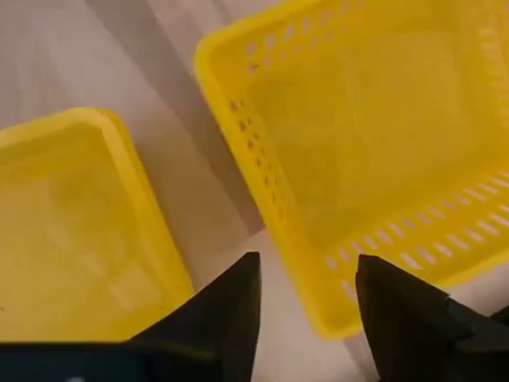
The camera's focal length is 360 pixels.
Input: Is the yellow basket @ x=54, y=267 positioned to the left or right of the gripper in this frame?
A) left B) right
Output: A
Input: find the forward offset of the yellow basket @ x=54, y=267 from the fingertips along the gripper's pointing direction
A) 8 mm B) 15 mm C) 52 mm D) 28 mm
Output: C
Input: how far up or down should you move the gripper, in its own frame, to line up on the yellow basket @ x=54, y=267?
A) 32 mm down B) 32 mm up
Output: A
